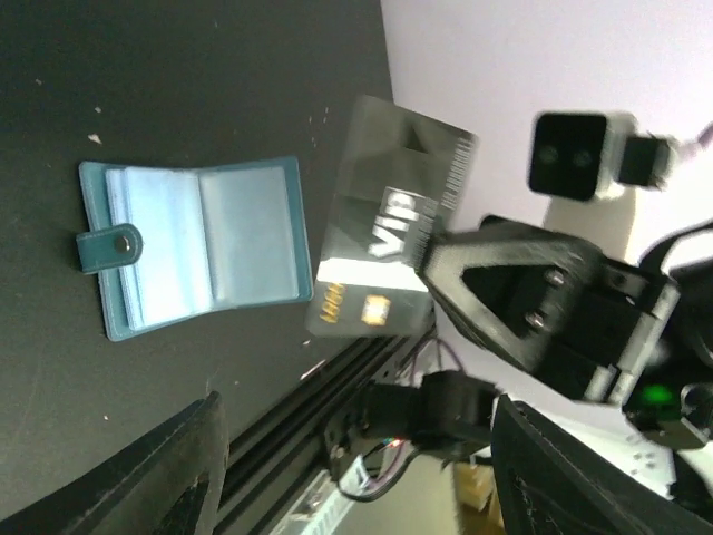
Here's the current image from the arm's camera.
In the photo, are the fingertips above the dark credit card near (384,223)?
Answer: no
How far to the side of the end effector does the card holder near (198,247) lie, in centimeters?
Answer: 11.3 cm left
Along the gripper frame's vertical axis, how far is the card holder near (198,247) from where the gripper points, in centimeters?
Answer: 4.4 cm down
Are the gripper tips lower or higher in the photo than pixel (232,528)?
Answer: higher
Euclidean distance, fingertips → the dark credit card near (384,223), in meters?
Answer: 0.084 m
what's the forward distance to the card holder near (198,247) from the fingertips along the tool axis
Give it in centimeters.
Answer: 20.5 cm
